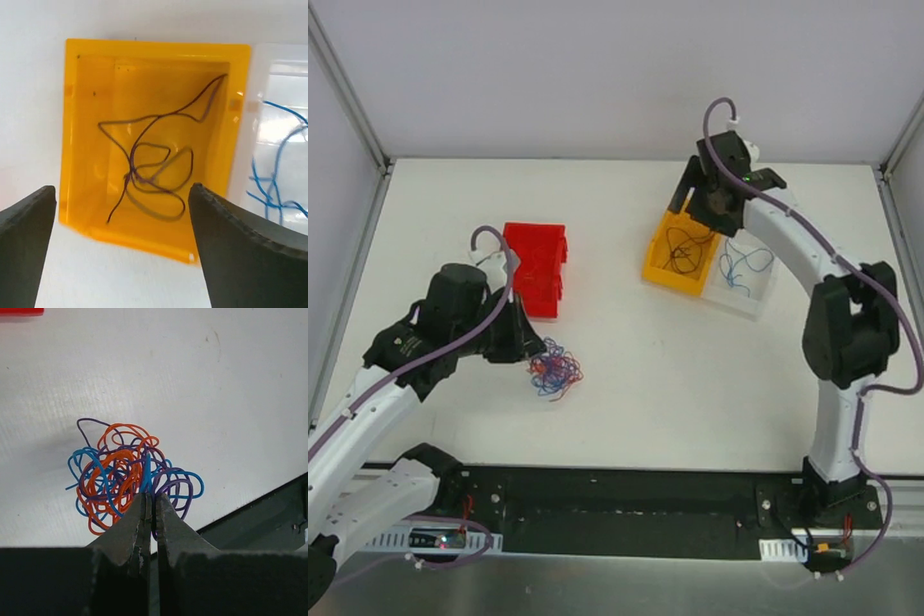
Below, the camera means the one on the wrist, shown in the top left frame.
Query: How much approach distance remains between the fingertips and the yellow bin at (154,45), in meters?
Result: Around 0.084 m.
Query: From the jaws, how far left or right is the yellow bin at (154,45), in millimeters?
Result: Right by 21 mm.
